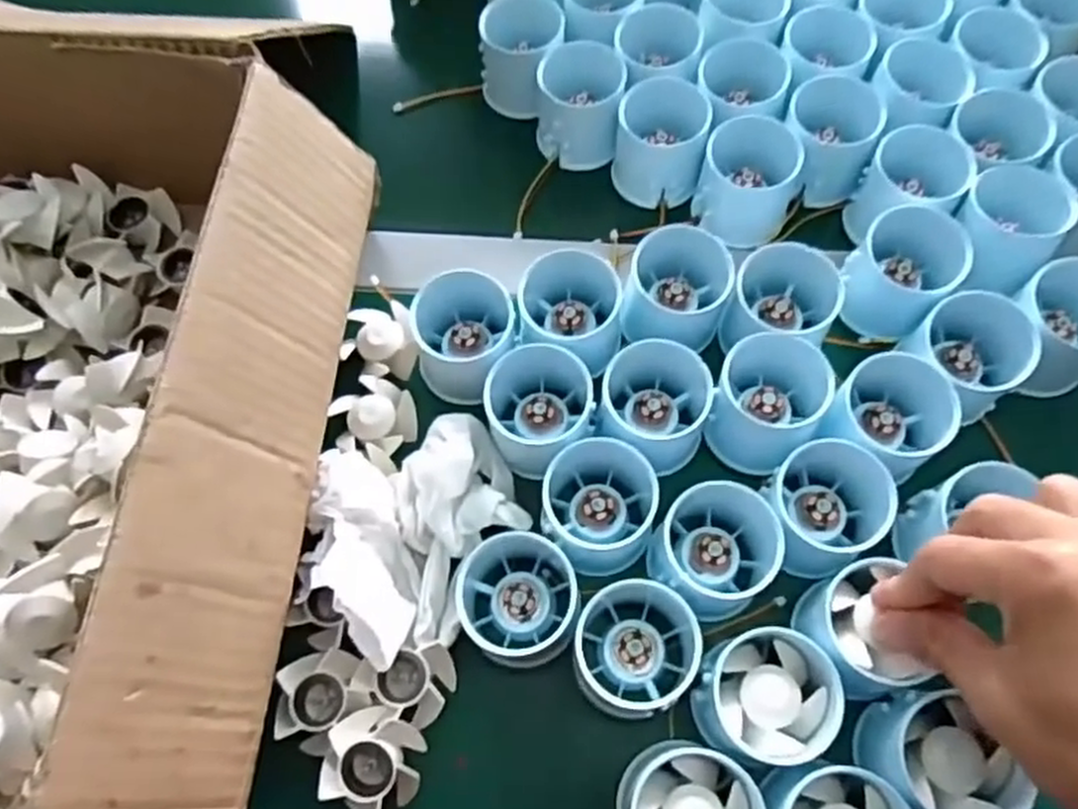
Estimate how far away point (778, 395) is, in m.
0.360
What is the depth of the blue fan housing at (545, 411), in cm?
39.7
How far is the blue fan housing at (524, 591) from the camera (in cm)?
36.6
